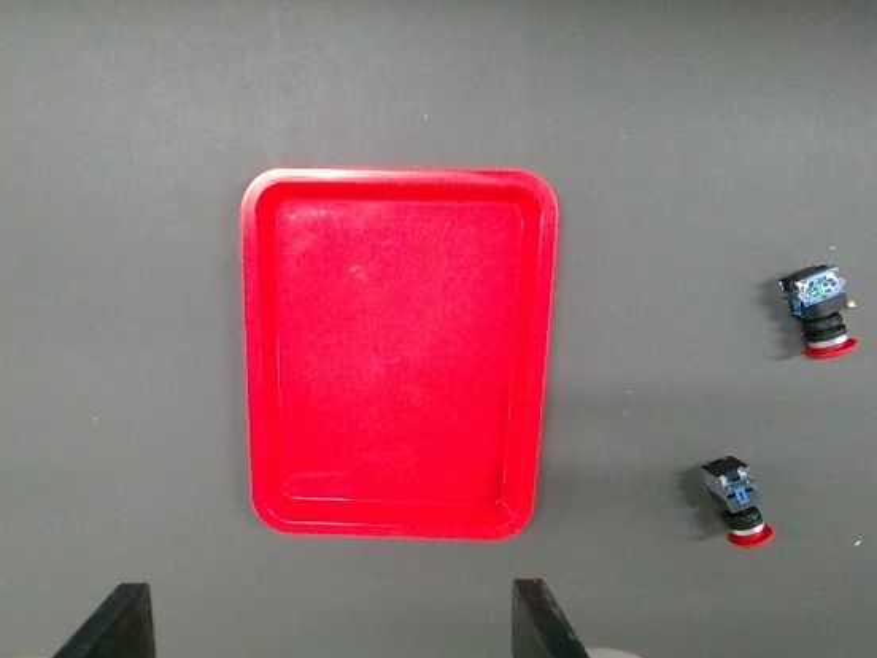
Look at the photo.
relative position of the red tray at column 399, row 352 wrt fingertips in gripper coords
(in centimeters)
right 3.3 cm, up 6.0 cm and forward 41.1 cm
